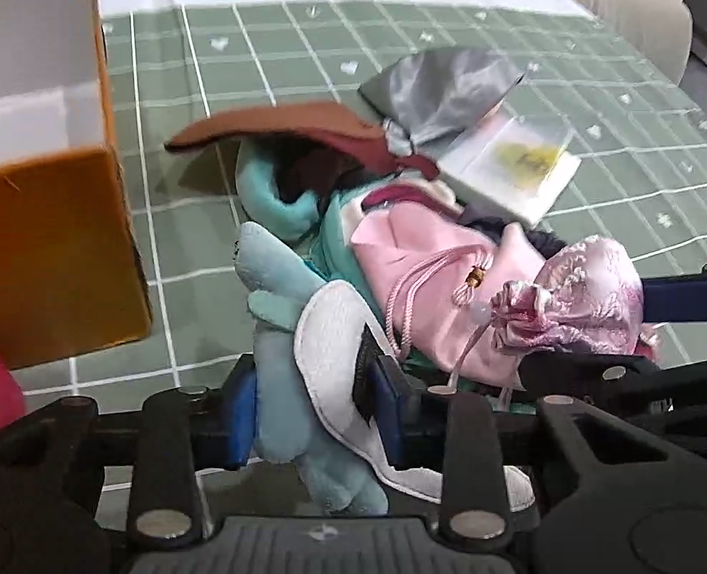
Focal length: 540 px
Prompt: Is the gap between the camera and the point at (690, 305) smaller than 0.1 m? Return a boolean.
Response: False

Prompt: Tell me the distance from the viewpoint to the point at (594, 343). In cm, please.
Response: 17.7 cm.

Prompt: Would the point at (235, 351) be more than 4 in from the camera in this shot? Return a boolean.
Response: True

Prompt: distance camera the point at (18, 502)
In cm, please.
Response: I'd say 5.6 cm.

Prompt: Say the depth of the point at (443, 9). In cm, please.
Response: About 48.5 cm.

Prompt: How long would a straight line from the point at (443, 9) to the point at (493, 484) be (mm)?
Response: Straight line: 521 mm.

